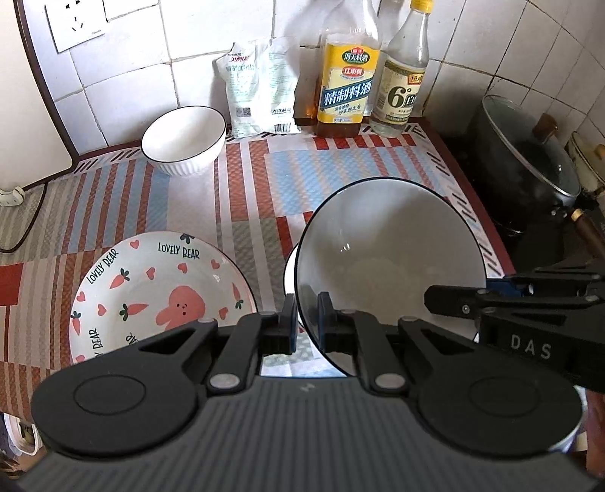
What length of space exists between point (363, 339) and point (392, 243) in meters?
0.108

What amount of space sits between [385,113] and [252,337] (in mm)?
425

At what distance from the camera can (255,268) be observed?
1.017 feet

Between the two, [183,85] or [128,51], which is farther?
[183,85]

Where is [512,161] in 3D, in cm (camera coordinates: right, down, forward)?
(31.7, -11.0, 33.4)

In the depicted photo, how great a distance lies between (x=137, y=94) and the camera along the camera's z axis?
1.115 ft

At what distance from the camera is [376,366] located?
0.212ft

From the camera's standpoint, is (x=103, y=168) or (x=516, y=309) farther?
(x=103, y=168)

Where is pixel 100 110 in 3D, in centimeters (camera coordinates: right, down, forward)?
(-33.0, -20.0, 33.4)

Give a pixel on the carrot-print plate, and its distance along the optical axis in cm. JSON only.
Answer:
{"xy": [151, 295], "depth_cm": 25.6}

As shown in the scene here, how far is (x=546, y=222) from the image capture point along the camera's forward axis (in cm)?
35.3

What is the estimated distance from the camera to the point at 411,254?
0.178 m

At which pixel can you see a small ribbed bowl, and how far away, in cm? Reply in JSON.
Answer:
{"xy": [185, 140], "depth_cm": 37.1}

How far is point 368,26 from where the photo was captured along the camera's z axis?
11.26 inches

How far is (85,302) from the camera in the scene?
224 millimetres

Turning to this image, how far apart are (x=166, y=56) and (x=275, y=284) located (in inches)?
13.61

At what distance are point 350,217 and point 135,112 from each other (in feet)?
1.335

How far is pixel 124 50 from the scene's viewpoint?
0.268 meters

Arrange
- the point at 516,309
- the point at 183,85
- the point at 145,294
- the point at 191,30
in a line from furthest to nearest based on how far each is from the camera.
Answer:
the point at 183,85, the point at 191,30, the point at 145,294, the point at 516,309
